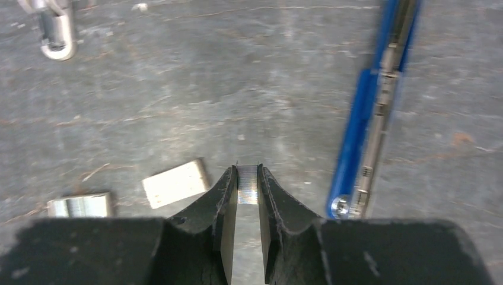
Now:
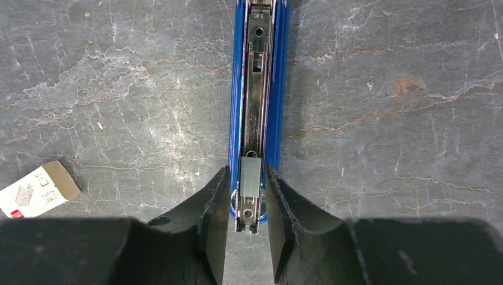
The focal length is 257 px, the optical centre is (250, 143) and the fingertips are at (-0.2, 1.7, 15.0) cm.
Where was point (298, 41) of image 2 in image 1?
[396, 101]
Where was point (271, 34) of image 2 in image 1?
[394, 94]
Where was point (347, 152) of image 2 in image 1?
[418, 179]
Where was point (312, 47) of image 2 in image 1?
[404, 106]
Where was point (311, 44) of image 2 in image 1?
[403, 104]
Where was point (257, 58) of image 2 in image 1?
[379, 107]
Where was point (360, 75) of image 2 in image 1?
[432, 127]
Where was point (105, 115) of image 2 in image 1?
[247, 130]
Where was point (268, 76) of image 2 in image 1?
[386, 120]
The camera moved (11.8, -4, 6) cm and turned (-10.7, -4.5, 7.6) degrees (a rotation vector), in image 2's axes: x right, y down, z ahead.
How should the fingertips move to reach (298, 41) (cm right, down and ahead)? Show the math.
In image 1: (396, 101)
Lens distortion: small
Corrected for the turn = (396, 101) rotated by (10.7, 4.5, -7.6) degrees = (423, 23)
Parallax in x = 423 − 298 = 125 px
Pixels from centre = 423 − 250 = 173 px
Depth = (focal length × move right − pixels from centre × move ahead) ÷ parallax = (257 × 11.8 − 173 × 6) ÷ 125 = (3032.6 − 1038) ÷ 125 = 1994.6 ÷ 125 = 16.0 cm
Right of the camera = (x − centre x) × depth ÷ focal length = (298 − 250) × 16.0 ÷ 257 = 3.0 cm
Down from the camera = (y − centre y) × depth ÷ focal length = (41 − 143) × 16.0 ÷ 257 = -6.4 cm
Offset = (right, down, depth) − fingertips = (3.0, -6.4, 16.0) − (-0.2, 1.7, 15.0) = (3.2, -8.1, 1.0) cm
Between the fingers? no
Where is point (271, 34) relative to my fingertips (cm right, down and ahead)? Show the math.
In image 1: (394, 94)
Lens distortion: small
Corrected for the turn = (394, 94) rotated by (10.7, 4.5, -7.6) degrees = (420, 15)
Parallax in x = 420 − 271 = 149 px
Pixels from centre = 420 − 250 = 170 px
Depth = (focal length × move right − pixels from centre × move ahead) ÷ parallax = (257 × 11.8 − 170 × 6) ÷ 149 = (3032.6 − 1020) ÷ 149 = 2012.6 ÷ 149 = 13.5 cm
Right of the camera = (x − centre x) × depth ÷ focal length = (271 − 250) × 13.5 ÷ 257 = 1.1 cm
Down from the camera = (y − centre y) × depth ÷ focal length = (34 − 143) × 13.5 ÷ 257 = -5.7 cm
Offset = (right, down, depth) − fingertips = (1.1, -5.7, 13.5) − (-0.2, 1.7, 15.0) = (1.3, -7.4, -1.5) cm
Between the fingers? no
